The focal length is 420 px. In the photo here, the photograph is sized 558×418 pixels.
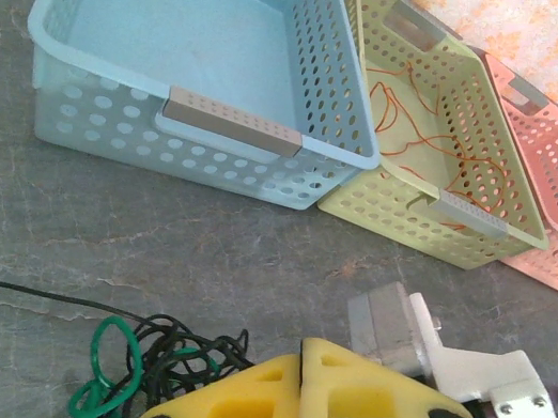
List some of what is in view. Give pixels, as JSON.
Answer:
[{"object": "thin orange-red cable", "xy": [432, 142]}]

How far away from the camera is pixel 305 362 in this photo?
7.3cm

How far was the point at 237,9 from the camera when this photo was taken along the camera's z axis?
434mm

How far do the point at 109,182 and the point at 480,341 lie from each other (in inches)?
13.48

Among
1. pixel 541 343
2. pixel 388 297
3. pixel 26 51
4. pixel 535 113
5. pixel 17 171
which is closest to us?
pixel 388 297

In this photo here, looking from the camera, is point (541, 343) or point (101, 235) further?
point (541, 343)

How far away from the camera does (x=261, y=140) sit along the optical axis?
23.8cm

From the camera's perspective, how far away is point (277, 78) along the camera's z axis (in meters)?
0.407

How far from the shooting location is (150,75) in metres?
0.323

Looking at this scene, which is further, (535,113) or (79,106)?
(535,113)

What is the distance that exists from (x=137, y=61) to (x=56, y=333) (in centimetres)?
20.7

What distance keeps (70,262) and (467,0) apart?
0.526 metres

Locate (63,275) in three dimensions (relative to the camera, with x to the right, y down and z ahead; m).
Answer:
(-0.113, 0.035, 0.225)

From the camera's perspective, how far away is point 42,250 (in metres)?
0.225

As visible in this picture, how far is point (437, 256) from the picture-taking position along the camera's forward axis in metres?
0.400

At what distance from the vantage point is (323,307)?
304mm

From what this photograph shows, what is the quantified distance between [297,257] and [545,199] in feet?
1.608

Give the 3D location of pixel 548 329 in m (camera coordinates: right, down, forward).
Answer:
(0.301, 0.135, 0.452)
